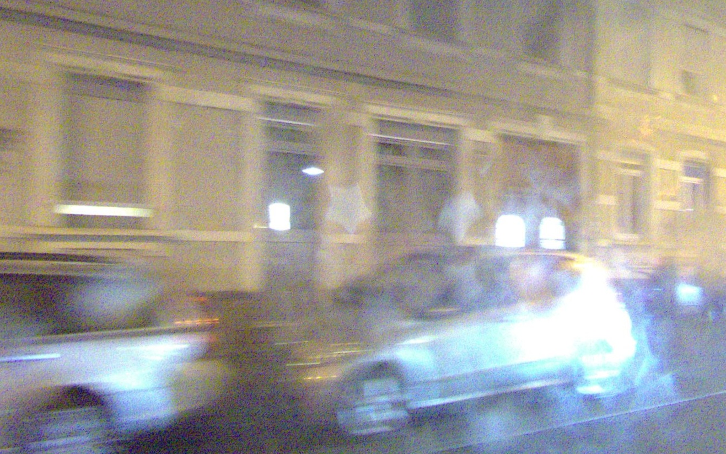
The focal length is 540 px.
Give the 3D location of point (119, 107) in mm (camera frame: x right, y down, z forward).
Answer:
(-3414, -1618, 8235)

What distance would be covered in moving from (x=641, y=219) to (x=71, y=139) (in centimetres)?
1168

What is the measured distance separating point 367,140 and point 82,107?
4.19 meters

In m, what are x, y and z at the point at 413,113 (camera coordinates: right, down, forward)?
(0.93, -1.98, 9.87)

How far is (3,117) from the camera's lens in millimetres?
7544

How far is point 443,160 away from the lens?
408 inches

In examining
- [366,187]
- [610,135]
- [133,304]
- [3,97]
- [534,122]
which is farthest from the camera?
[610,135]

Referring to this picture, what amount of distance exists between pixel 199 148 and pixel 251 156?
2.44 feet

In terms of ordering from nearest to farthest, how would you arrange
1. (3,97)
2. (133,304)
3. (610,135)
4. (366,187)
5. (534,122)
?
(133,304), (3,97), (366,187), (534,122), (610,135)

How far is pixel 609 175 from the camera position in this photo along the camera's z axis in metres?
11.9

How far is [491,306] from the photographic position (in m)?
5.02

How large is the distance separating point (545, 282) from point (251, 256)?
4.70 m

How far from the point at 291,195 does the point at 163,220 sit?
7.20 feet

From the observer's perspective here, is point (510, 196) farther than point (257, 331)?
Yes

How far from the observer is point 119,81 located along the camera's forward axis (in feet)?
27.0

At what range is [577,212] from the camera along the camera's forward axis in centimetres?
1151

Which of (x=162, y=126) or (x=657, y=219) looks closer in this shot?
(x=162, y=126)

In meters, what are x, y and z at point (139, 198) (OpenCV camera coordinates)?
(-3.17, -0.39, 8.25)

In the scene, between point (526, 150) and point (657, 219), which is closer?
point (526, 150)

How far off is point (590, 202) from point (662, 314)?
3.17m

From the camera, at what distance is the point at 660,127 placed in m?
12.6

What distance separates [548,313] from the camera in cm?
527

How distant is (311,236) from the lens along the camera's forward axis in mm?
9368
